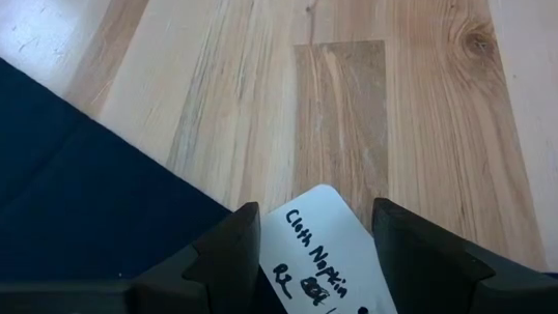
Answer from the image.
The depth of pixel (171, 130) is 15.0 cm.
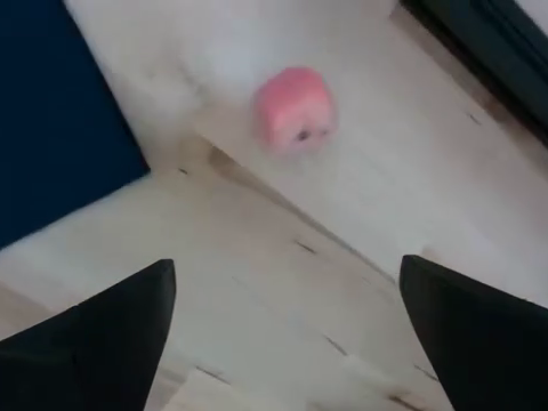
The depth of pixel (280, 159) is 16.7 cm.
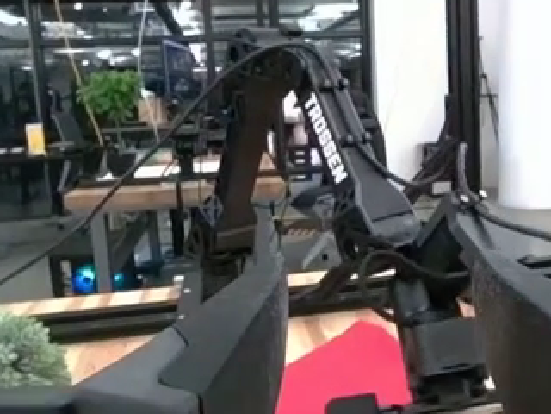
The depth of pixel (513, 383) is 8.6 cm.
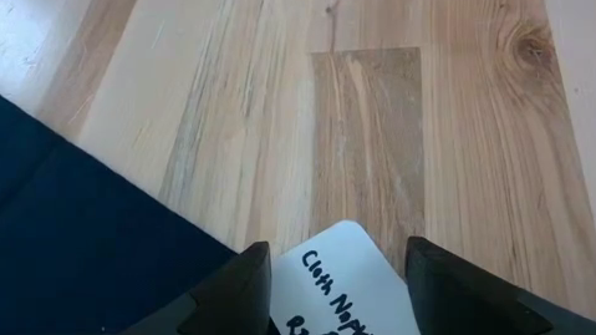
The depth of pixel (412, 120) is 13.6 cm.
